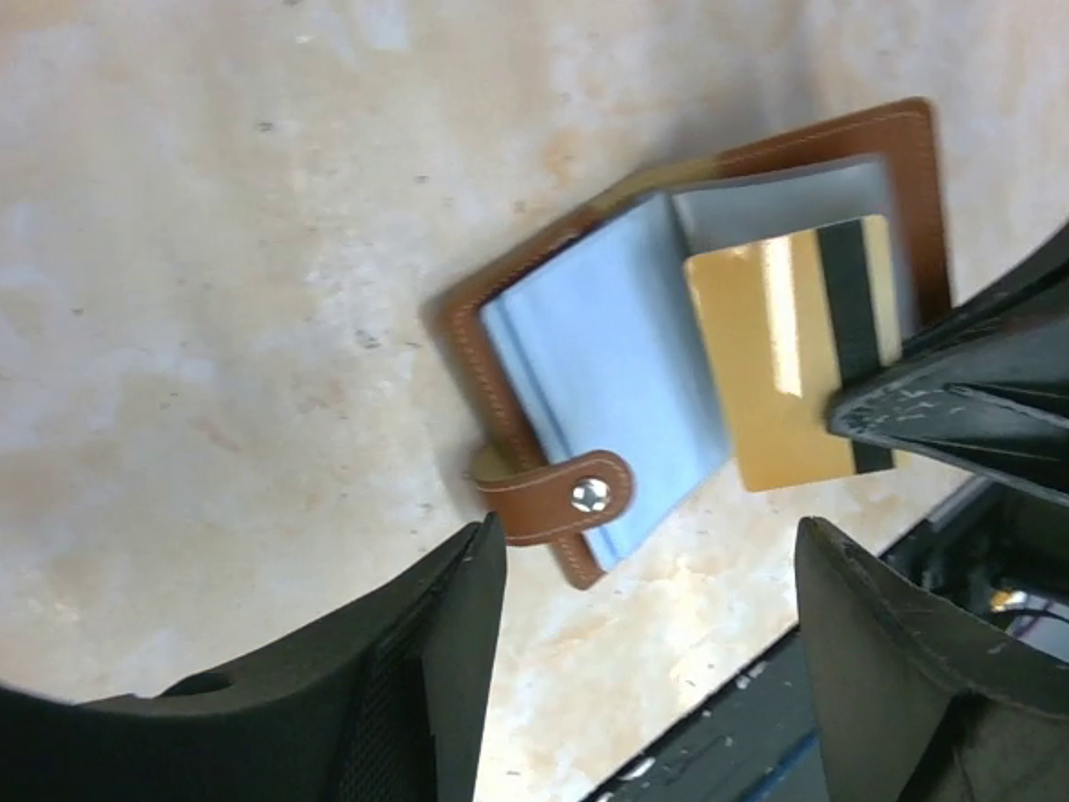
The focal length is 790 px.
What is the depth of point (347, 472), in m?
0.190
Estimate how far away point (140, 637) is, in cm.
16.7
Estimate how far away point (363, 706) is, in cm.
7.6
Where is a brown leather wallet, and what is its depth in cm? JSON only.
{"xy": [530, 494], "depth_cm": 20.2}
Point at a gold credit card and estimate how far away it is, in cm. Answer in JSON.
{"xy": [792, 291], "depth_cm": 21.4}
